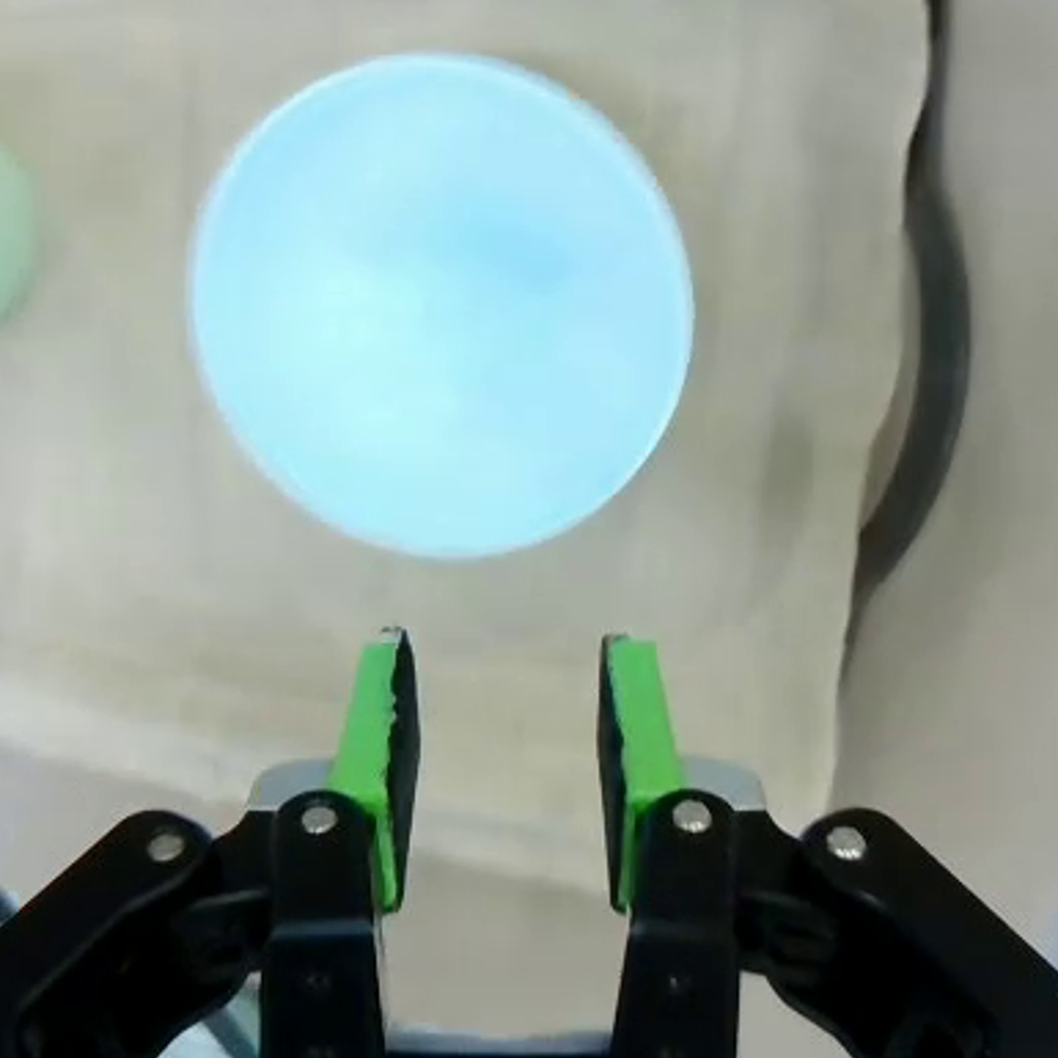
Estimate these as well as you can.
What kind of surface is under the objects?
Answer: A beige cloth
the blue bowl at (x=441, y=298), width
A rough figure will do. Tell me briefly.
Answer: 0.11m, roughly.
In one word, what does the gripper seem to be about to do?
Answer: Grasping
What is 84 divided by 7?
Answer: 12
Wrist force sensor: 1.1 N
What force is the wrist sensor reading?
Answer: 1.1 N
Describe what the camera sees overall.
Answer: A round, light blue object that looks like a bowl or plate lies on a wrinkled beige cloth. The two black fingers of a gripper, with bright green on them, reach in from the bottom and are open. Part of a pale green object shows at the left edge.
